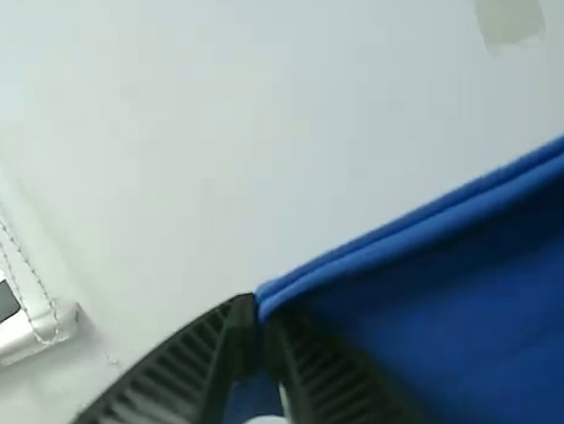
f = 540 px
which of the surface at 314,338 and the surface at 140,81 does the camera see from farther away surface at 140,81
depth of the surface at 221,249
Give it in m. 0.611
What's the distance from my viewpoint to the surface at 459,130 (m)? 0.570
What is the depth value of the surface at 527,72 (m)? 0.553
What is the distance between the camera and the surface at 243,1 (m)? 0.542
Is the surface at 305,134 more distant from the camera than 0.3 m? yep
